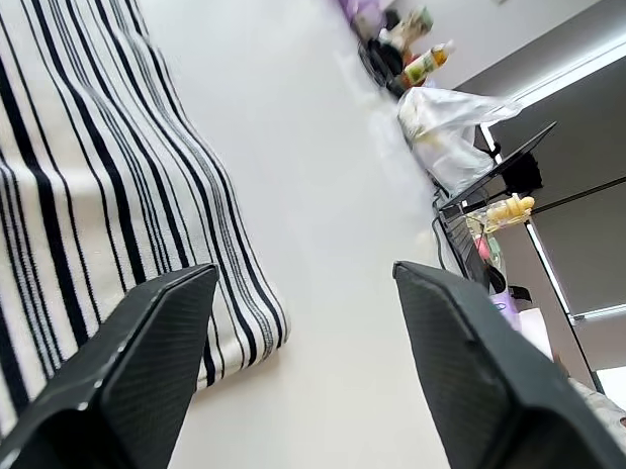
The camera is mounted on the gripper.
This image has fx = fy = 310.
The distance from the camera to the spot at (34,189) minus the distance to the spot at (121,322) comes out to 41 mm.
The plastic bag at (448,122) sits 676 mm from the camera.
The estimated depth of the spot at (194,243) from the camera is 144 mm.
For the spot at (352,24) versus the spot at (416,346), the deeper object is the spot at (352,24).
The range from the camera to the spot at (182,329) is 76 mm.
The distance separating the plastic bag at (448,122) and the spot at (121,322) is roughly 743 mm.
